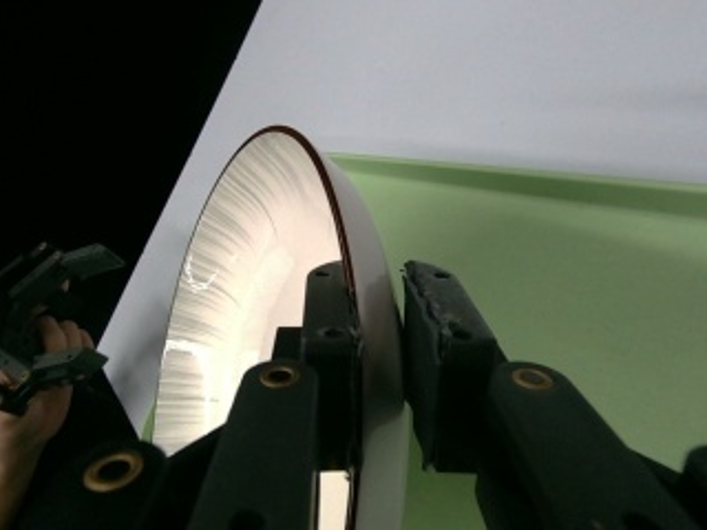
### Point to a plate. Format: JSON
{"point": [248, 274]}

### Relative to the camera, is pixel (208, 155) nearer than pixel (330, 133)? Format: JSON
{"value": false}

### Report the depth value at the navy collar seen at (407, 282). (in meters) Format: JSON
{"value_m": null}

